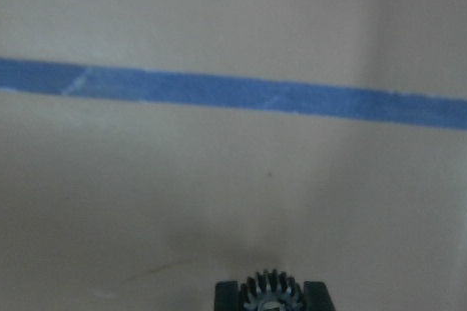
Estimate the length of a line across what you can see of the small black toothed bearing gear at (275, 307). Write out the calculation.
Real size ≈ 2.0 cm
Endpoints: (241, 307), (305, 307)
Size in pixels = 305 - 241 = 64 px
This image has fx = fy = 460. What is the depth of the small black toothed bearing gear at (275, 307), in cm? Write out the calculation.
Depth = focal length × real size / size in pixels = 460 × 2.0 / 64 = 14.4 cm
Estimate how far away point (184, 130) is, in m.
0.180
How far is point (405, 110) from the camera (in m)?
0.181
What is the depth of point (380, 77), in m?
0.178
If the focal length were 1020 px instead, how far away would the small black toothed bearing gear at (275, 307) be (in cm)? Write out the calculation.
Depth = focal length × real size / size in pixels = 1020 × 2.0 / 64 = 31.9 cm
